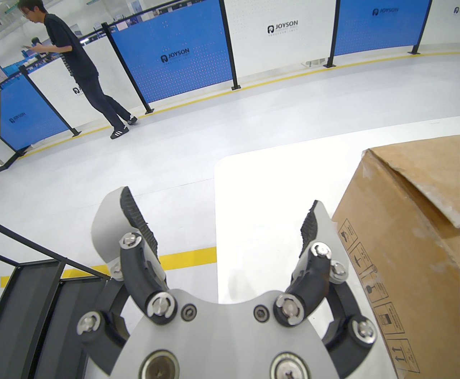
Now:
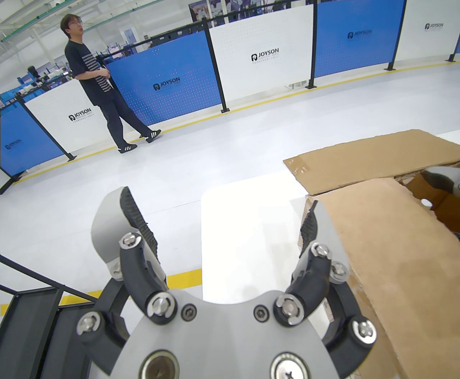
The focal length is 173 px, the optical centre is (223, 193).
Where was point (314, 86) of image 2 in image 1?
[333, 65]
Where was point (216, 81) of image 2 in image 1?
[228, 55]
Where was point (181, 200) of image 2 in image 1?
[188, 179]
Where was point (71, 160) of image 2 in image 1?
[75, 135]
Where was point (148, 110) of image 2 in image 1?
[155, 85]
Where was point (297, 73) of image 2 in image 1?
[315, 49]
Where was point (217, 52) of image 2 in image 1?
[231, 22]
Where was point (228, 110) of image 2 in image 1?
[238, 86]
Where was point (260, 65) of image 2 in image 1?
[276, 38]
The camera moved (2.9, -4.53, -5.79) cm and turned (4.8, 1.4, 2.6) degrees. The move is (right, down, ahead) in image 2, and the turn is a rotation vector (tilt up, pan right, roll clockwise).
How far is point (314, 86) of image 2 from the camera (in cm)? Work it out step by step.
Same point in image 1: (333, 65)
Lens distortion: too large to triangulate
Depth by eye: about 260.5 cm
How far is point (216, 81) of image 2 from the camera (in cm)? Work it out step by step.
Same point in image 1: (228, 55)
Lens distortion: too large to triangulate
Depth by eye: about 237.9 cm
